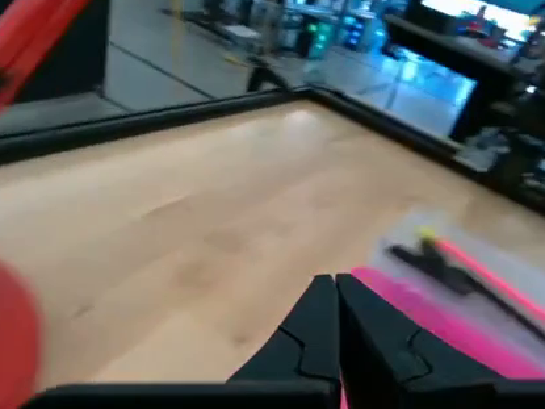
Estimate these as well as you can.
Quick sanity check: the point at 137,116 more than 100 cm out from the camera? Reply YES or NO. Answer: NO
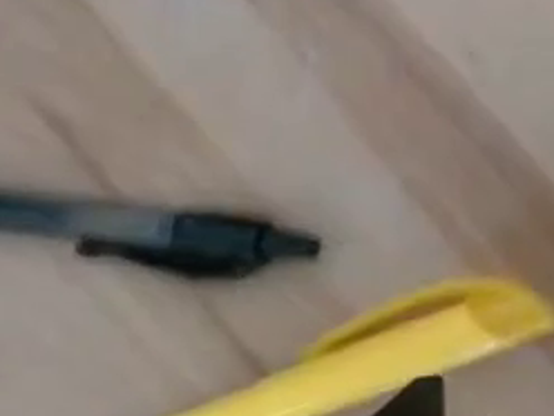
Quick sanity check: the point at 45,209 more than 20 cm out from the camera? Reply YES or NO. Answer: NO
